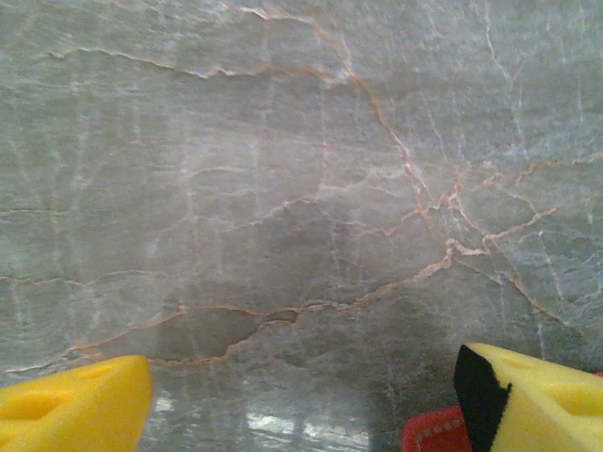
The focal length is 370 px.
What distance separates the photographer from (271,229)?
120 mm

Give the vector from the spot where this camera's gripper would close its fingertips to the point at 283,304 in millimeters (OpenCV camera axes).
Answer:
(-6, -10, 27)

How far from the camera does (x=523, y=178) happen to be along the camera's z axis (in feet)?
0.39

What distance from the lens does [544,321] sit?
0.12m

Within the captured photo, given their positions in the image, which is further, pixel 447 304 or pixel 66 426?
pixel 447 304

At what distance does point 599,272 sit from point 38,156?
0.19 meters

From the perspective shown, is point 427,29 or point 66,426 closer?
point 66,426

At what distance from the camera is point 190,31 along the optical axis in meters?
0.12

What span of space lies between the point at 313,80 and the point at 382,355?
0.09 metres

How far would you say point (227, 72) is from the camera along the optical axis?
0.12m

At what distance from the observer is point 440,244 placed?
12.0 cm

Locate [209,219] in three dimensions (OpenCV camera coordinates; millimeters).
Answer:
(-28, -2, 121)

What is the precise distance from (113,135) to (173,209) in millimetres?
32

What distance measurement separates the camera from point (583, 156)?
11.9 cm

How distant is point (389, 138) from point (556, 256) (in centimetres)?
6.6

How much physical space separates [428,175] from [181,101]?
0.277 ft

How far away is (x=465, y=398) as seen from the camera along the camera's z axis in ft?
0.29

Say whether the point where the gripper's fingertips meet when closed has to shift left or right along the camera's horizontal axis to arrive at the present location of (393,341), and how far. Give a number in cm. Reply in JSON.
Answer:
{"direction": "right", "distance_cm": 3.0}

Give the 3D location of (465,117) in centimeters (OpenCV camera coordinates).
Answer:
(5.5, -3.6, 12.0)

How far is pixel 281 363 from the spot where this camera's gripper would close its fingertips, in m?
0.03

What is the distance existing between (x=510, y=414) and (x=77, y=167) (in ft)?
0.45

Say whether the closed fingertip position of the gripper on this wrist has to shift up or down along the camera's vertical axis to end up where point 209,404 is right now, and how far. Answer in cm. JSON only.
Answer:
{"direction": "down", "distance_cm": 2.3}

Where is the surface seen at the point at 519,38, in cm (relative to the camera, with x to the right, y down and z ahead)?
(7.3, -6.2, 12.0)

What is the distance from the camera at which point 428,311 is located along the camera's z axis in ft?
0.39
